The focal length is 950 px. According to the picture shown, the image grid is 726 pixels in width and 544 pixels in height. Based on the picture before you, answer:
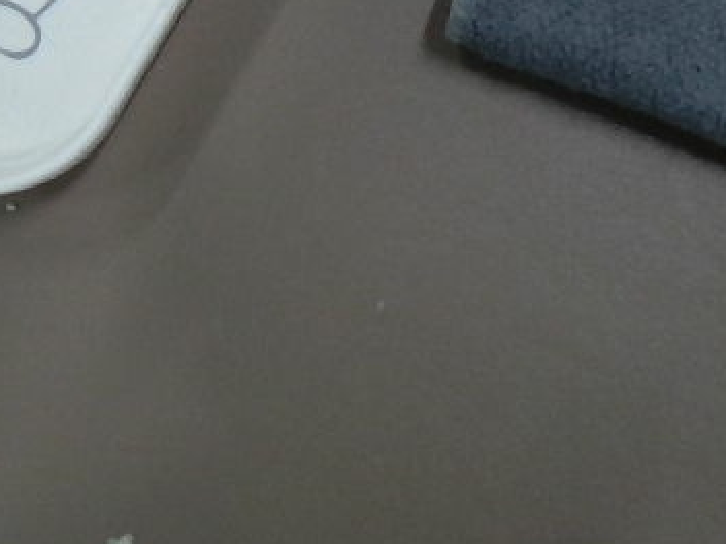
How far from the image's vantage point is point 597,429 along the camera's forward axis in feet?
0.739

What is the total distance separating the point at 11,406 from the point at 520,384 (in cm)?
12.0

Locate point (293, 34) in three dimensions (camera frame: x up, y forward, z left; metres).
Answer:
(0.059, 0.234, 0.017)

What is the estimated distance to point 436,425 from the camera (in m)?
0.227

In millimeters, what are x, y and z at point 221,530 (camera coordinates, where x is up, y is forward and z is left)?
(-60, 229, 33)

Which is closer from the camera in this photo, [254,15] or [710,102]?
[710,102]

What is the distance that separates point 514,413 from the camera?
0.226m

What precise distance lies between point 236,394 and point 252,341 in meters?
0.013

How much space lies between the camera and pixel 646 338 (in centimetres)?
22.5

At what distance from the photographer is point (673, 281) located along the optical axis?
8.88 inches

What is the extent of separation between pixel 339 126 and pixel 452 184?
1.23 inches

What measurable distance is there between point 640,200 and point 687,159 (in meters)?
0.016

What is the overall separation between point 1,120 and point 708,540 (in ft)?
0.642

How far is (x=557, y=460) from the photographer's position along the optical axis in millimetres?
225

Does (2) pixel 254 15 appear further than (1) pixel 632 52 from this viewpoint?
Yes

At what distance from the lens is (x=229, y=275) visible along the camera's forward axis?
232mm

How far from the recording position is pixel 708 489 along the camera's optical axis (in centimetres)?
22.3

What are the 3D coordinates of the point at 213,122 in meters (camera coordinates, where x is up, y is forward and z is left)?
(0.037, 0.234, 0.037)

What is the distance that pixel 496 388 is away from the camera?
22.7 cm

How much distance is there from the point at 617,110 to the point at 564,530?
101mm
